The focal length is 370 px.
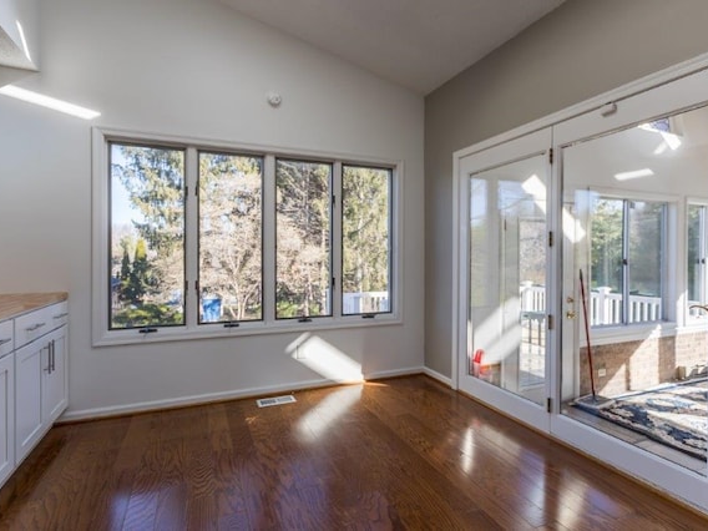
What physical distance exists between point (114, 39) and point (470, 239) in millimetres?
3519

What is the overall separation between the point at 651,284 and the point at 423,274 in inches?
77.3

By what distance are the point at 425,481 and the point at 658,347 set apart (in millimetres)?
2142

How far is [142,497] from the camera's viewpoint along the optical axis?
6.44ft

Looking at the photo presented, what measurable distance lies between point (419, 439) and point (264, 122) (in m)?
2.98

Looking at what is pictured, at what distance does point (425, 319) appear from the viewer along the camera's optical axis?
4186 millimetres

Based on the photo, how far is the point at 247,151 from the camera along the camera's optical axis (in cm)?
340

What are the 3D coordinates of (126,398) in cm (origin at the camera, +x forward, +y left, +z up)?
(298, 188, -109)

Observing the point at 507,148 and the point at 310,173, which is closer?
the point at 507,148

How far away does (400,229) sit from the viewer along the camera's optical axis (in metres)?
4.04

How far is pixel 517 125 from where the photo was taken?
3012 millimetres

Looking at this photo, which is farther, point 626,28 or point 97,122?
point 97,122

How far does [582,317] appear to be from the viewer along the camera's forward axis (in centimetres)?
301

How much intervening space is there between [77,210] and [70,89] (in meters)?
0.94

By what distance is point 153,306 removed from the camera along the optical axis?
3.15 m

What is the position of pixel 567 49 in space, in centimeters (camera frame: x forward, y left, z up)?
(262, -148, 150)

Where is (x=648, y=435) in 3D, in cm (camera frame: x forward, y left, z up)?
(242, -186, -108)

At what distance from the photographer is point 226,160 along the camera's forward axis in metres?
3.38

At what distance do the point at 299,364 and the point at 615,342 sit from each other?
8.98 ft

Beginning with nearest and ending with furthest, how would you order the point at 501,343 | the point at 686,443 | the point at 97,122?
the point at 686,443
the point at 97,122
the point at 501,343

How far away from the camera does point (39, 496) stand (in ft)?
6.39

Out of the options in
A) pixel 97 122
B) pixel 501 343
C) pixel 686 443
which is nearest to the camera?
pixel 686 443
